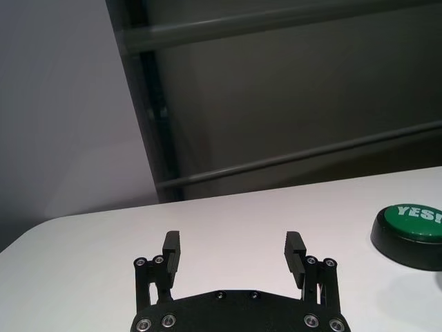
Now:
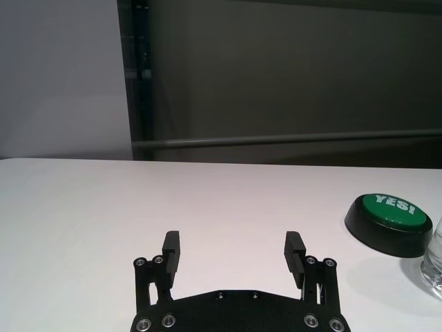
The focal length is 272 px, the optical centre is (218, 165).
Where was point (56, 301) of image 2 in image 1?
out of view
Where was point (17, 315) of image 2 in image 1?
out of view
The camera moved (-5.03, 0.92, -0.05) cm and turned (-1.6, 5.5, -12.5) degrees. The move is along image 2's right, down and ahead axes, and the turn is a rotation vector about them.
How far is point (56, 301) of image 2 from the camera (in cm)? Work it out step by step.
Match in image 1: out of view, so can't triangulate
Depth ≈ 21.6 cm
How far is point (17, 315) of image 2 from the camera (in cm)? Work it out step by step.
Match in image 1: out of view, so can't triangulate
Depth ≈ 20.4 cm
